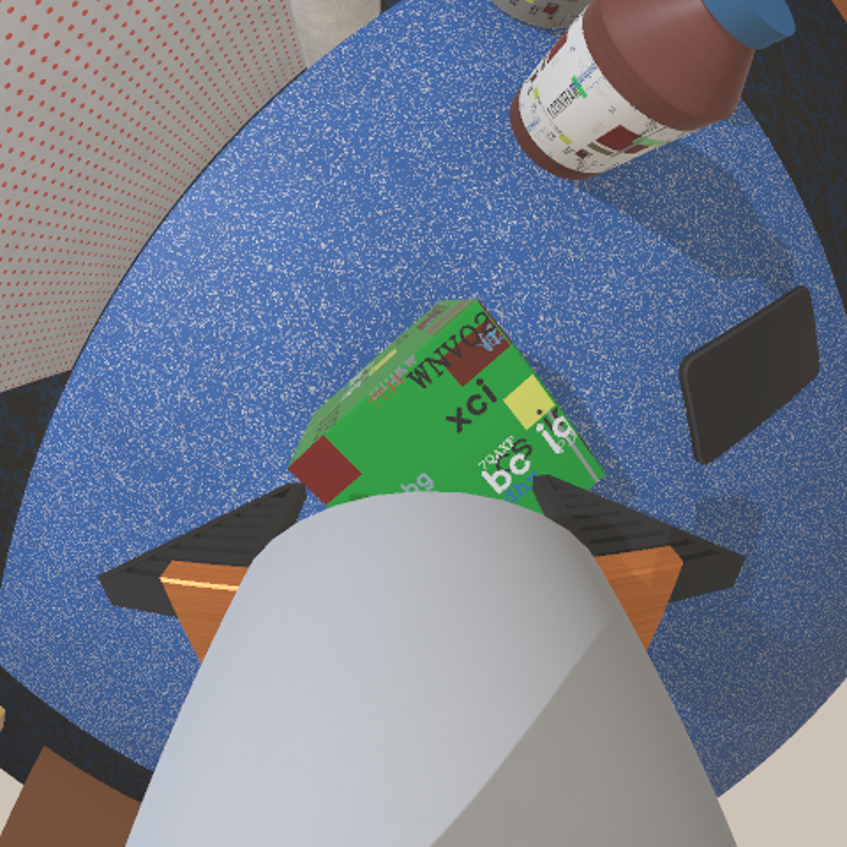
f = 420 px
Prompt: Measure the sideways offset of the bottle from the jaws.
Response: right 2.7 in

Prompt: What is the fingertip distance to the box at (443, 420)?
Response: 1.1 in

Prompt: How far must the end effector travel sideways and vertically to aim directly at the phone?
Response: right 8.6 in, up 0.6 in

